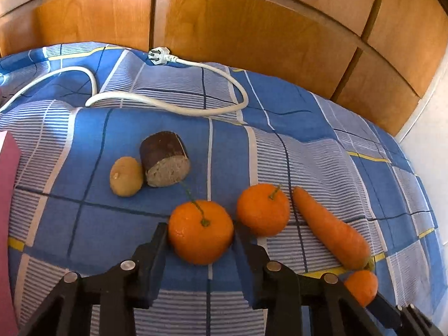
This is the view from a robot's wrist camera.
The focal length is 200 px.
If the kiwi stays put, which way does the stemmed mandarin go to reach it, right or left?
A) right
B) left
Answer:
B
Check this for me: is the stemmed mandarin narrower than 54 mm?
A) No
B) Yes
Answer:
B
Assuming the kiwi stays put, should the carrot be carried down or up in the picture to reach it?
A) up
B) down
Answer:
A
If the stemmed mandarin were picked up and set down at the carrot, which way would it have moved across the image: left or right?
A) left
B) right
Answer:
B
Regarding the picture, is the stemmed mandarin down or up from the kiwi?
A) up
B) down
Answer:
B
